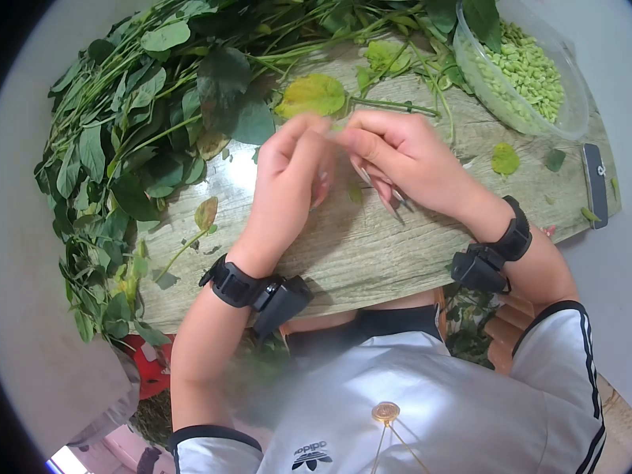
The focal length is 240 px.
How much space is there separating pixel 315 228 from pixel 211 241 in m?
0.126

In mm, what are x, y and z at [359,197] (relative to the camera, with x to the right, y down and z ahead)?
(45, -40, 244)

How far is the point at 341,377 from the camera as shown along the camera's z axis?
10.92 inches

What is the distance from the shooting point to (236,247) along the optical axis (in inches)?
7.99

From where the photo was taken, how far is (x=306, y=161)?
16.4 cm

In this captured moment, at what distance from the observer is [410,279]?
0.243 meters

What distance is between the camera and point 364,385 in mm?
253

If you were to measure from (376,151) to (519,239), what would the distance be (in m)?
0.161

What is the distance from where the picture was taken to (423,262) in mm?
240

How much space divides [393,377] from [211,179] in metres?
0.327

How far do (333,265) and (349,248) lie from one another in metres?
0.024

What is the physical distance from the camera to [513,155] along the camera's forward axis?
21.2cm

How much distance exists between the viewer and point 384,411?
0.208m

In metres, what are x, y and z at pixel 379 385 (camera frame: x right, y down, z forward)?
(0.072, 0.181, 0.246)

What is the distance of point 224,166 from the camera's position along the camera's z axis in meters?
0.261

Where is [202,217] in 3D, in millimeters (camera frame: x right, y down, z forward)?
(-135, -22, 266)
